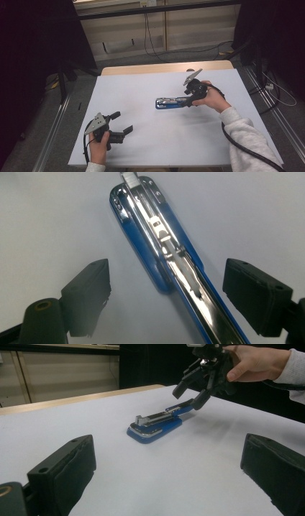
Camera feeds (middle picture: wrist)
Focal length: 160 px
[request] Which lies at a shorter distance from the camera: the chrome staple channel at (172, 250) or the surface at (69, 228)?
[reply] the chrome staple channel at (172, 250)
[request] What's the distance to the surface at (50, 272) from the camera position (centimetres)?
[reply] Roughly 16.2cm from the viewpoint.
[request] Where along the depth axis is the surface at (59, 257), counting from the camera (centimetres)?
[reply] 16.7cm from the camera.
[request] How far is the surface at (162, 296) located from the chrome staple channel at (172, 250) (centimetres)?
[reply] Around 4.7cm, point to point.
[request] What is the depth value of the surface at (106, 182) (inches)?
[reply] It's about 7.8in away.
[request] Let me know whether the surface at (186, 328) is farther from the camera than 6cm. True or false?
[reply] true
